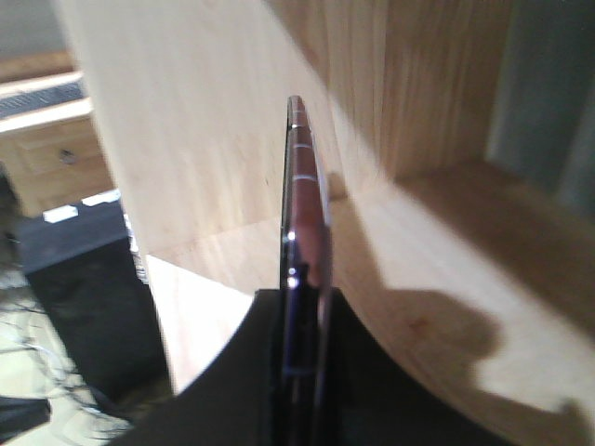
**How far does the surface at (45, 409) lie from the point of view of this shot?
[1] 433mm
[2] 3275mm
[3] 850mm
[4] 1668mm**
1

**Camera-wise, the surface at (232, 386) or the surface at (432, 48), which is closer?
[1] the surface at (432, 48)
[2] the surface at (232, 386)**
2

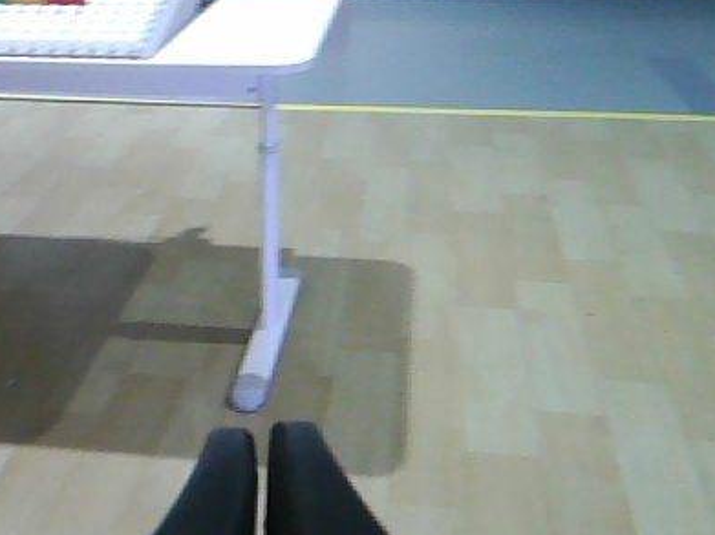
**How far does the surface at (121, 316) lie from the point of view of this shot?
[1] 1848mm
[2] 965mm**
1

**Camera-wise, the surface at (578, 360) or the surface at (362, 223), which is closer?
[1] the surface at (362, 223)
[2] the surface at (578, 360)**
2

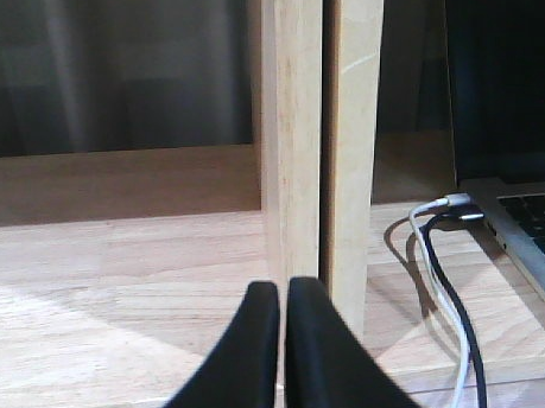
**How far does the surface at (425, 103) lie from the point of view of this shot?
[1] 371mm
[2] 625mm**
2

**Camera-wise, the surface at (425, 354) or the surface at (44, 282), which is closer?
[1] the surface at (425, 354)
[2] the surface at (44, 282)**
1

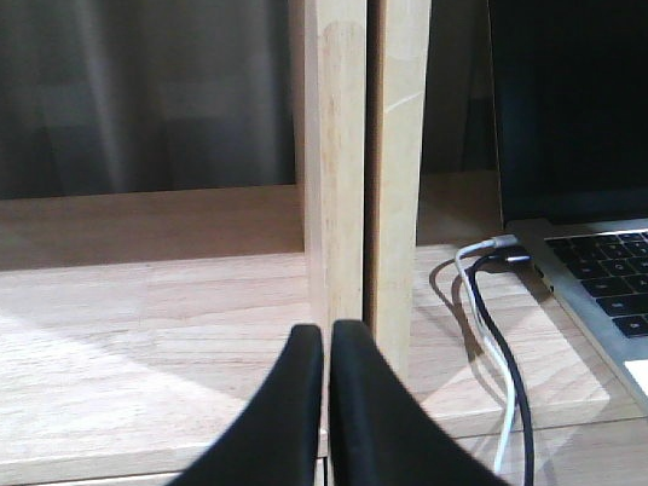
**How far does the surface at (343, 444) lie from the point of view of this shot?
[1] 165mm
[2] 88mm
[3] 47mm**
2

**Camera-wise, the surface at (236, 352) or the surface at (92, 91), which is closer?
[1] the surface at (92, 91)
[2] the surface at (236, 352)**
2

